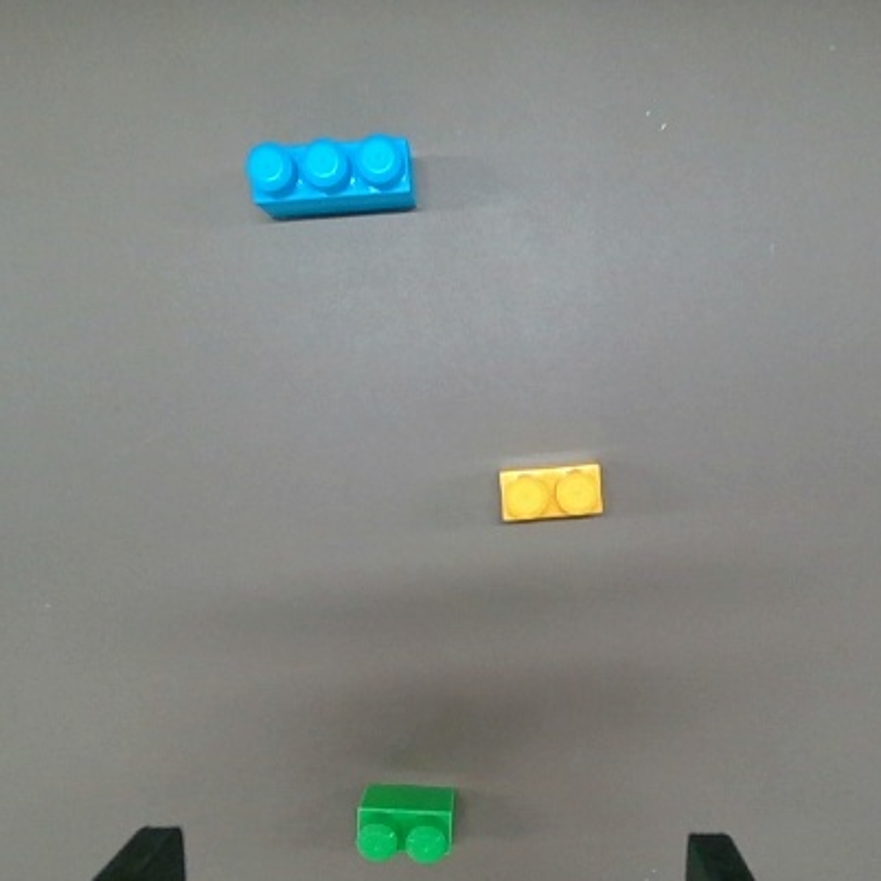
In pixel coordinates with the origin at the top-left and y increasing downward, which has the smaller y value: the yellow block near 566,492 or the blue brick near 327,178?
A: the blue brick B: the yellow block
A
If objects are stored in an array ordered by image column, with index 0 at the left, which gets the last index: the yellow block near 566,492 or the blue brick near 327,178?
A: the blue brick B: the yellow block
B
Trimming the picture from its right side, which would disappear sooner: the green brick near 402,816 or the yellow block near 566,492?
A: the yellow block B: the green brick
A
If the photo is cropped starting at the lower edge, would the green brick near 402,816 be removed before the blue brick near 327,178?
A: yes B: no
A
